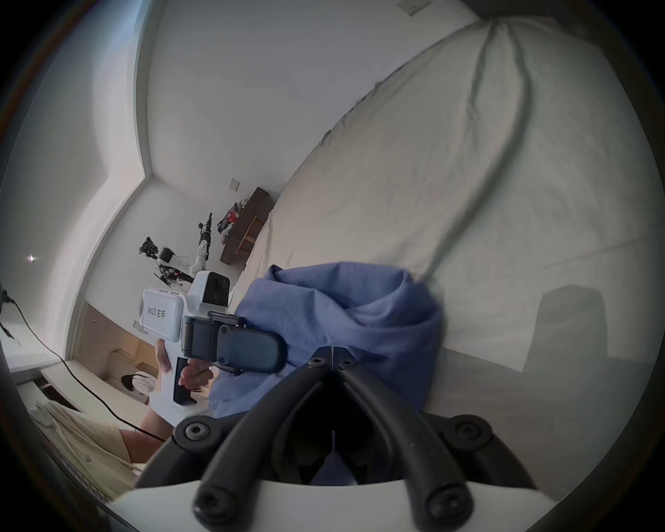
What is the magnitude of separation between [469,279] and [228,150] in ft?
6.681

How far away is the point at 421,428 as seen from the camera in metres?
0.042

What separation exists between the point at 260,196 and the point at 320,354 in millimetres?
2052

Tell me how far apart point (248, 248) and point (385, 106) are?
1756 millimetres

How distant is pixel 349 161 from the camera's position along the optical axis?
426 mm

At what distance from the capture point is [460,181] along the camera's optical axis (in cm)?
13.9

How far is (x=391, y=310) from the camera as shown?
0.357 ft

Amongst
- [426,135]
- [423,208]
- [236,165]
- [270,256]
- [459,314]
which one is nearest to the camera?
[459,314]

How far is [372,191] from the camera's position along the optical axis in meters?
0.264

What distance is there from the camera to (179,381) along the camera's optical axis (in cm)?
16.1

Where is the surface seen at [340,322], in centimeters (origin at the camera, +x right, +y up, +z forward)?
(0.5, -3.6, 12.3)

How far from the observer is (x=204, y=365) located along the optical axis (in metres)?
0.188

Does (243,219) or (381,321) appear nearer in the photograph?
(381,321)

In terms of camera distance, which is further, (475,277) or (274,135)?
(274,135)

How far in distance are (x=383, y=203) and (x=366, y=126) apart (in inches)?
16.71

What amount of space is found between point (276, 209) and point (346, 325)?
4.060 ft

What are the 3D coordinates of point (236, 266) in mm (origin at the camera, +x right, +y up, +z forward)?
(-1276, 4, 2406)

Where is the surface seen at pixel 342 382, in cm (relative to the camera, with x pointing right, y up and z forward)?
(0.4, -4.8, 7.3)

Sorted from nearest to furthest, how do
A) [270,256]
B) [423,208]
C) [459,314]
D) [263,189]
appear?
[459,314], [423,208], [270,256], [263,189]

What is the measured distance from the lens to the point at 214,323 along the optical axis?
15.9 centimetres

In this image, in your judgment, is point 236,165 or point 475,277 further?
point 236,165

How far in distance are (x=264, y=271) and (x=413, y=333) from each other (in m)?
0.555

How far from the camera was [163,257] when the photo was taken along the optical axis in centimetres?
126.8
